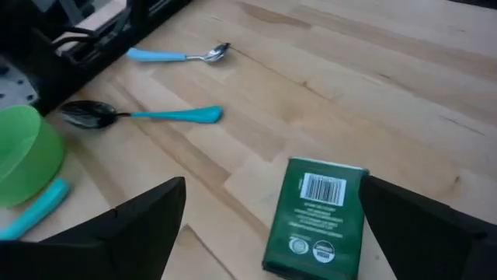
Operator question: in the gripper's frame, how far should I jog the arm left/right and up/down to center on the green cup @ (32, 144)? Left 23.1 cm and down 3.2 cm.
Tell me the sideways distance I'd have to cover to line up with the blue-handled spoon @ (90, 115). Left 20.2 cm.
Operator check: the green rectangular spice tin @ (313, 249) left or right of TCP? Right.
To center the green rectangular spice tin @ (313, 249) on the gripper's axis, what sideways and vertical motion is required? Right 2.9 cm and down 6.0 cm.
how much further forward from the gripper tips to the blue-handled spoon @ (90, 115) ~19.3 cm.
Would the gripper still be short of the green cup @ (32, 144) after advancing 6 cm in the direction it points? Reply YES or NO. YES.
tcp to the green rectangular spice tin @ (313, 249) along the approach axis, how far ~2.8 cm.
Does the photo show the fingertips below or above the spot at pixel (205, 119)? Below.
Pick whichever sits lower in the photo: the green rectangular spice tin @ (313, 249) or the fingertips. The green rectangular spice tin @ (313, 249).
